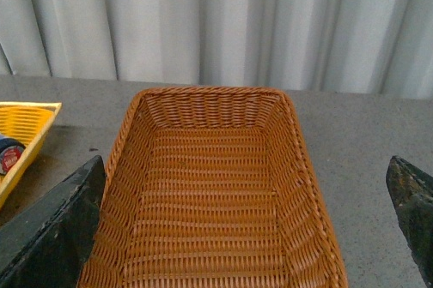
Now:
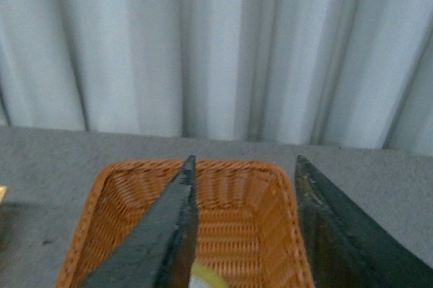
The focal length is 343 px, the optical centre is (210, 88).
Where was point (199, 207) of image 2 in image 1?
[216, 126]
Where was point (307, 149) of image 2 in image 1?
[307, 93]
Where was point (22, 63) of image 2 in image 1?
[69, 15]
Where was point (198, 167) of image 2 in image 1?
[214, 92]
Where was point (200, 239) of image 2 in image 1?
[218, 146]
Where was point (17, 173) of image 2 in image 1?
[63, 107]
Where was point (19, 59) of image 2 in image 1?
[66, 12]
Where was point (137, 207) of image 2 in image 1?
[164, 126]
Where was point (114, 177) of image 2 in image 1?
[147, 99]
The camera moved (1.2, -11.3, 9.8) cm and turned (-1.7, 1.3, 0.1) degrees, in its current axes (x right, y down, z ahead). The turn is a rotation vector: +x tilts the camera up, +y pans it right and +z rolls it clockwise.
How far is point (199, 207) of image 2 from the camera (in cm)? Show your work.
In image 1: (216, 126)
Lens distortion: small
Without the rotation = (216, 126) rotated by (1.7, -1.3, -0.1) degrees = (208, 116)
Shift in y = 116 - 207 = -91 px
Pixels from centre = 116 - 88 = 28 px
Depth = (focal length * move down - pixels from centre * move ahead) / shift = (343 * (-11.3) - 28 * 9.8) / (-91) = (-3875.9 - 274.4) / (-91) = -4150.3 / (-91) = 45.6 cm
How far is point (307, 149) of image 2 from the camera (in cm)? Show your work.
In image 1: (307, 93)
Lens distortion: small
Without the rotation = (307, 93) rotated by (1.7, -1.3, -0.1) degrees = (299, 83)
Shift in y = 83 - 149 = -66 px
Pixels from centre = 83 - 88 = -5 px
Depth = (focal length * move down - pixels from centre * move ahead) / shift = (343 * (-11.3) - (-5) * 9.8) / (-66) = (-3875.9 - (-49)) / (-66) = -3826.9 / (-66) = 58.0 cm
